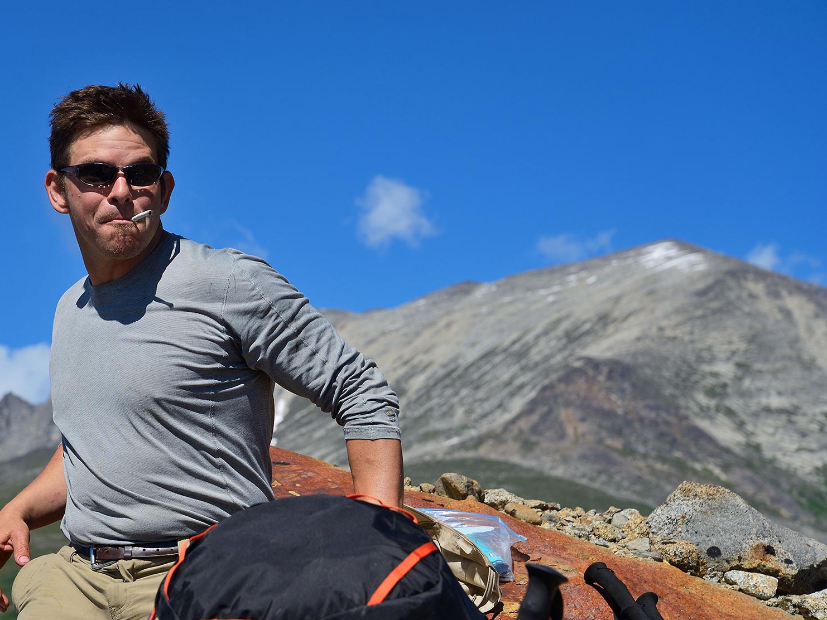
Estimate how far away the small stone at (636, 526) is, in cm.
583.6
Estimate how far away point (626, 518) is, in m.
6.207
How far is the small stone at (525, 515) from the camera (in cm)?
567.6
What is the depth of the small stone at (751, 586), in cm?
502.0
